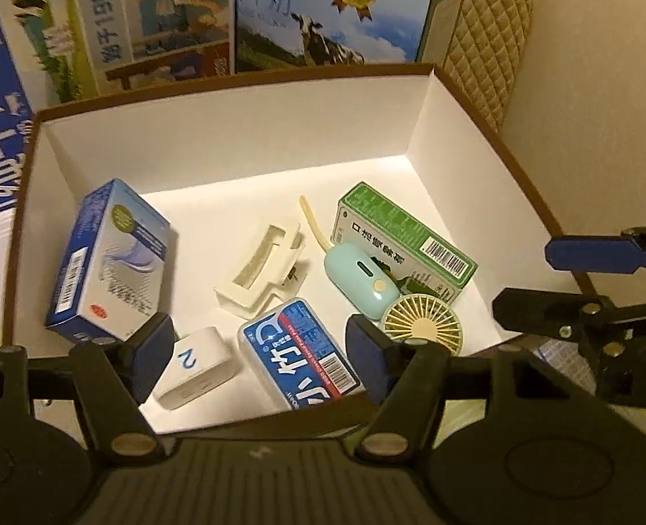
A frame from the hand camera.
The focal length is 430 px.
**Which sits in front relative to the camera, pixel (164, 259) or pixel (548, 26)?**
Pixel (164, 259).

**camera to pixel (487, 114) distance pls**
Roughly 79.2 cm.

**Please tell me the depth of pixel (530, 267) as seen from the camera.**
Roughly 29.9 cm.

